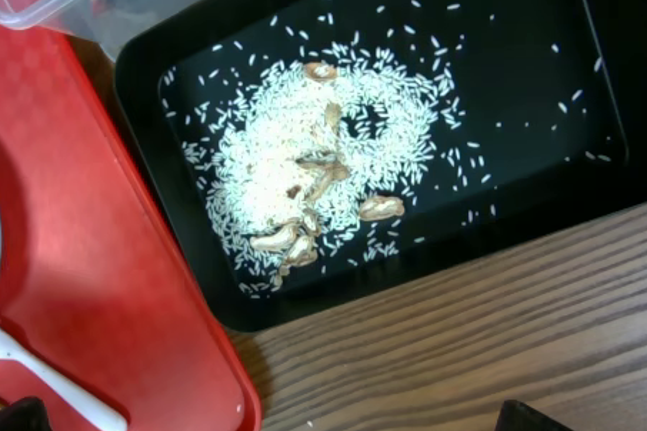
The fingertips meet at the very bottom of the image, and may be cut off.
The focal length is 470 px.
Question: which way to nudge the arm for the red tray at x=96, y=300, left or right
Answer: My answer: left.

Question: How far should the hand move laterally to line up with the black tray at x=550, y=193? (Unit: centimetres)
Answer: From here, 16.5 cm right.

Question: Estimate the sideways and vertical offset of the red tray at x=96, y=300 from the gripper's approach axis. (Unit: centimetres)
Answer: You'd move 13.2 cm left and 10.5 cm down.

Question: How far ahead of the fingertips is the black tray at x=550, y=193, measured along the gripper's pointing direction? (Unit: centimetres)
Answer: I'd say 19.3 cm.

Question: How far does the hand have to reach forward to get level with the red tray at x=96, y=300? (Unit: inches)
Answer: It's 8.9 in.

